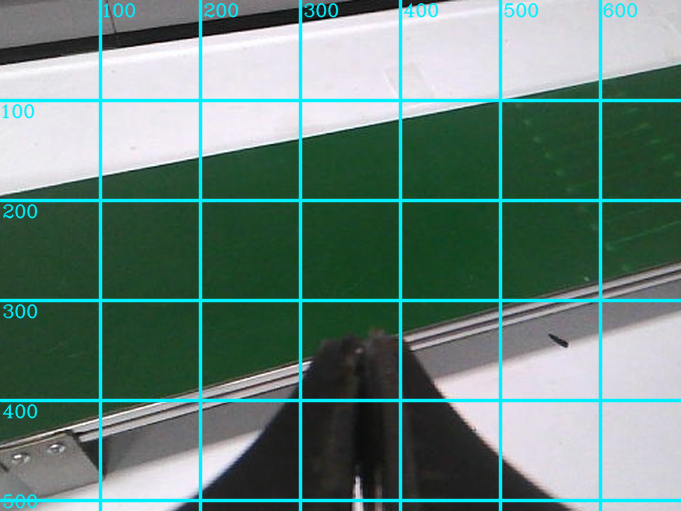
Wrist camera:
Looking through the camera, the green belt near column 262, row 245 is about 382 mm away.
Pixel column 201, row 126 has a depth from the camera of 525 mm.
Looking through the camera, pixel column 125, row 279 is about 367 mm away.
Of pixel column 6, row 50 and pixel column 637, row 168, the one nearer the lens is pixel column 637, row 168.
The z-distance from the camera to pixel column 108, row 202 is 395 mm.
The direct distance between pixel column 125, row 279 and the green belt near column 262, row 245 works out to 74 mm.
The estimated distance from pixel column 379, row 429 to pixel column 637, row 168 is 381 mm.
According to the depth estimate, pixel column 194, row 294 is 364 mm from the camera.
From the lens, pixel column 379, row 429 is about 96 mm away.
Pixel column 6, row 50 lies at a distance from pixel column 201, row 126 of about 178 mm.
